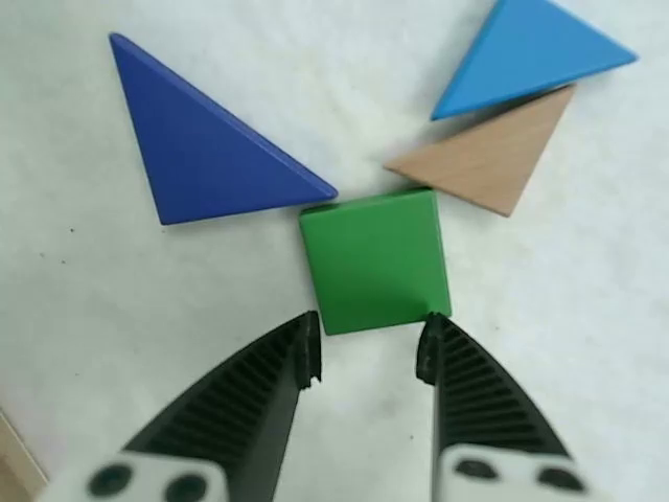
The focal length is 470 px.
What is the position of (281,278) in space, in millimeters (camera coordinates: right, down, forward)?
(-19, 8, 136)

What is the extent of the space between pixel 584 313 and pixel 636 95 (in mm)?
58

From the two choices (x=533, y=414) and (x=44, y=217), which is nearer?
(x=533, y=414)

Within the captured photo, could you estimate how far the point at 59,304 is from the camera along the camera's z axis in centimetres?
14.3

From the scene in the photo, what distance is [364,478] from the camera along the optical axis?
155mm

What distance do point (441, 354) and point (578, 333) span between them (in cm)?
5.1

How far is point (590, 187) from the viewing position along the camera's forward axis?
0.397 feet

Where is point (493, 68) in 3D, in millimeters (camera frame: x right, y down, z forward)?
(32, -41, 105)

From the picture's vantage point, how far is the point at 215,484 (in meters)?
0.071

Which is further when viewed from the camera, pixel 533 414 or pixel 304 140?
pixel 304 140

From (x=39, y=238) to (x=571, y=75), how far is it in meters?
0.147

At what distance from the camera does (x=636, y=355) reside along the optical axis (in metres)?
0.134

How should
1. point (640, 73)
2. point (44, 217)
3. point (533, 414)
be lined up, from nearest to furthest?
1. point (533, 414)
2. point (640, 73)
3. point (44, 217)

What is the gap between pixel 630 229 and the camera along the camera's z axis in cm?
12.4

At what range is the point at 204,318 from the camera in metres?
0.141

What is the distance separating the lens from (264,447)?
88 millimetres

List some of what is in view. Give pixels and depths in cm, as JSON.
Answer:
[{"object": "light blue triangle", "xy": [529, 52], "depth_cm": 10.4}, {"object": "dark blue triangle", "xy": [204, 147], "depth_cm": 11.7}, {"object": "wood-coloured triangle", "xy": [490, 157], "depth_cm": 11.3}, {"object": "green square", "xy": [374, 257], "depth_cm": 12.2}]

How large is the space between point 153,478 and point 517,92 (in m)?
0.103
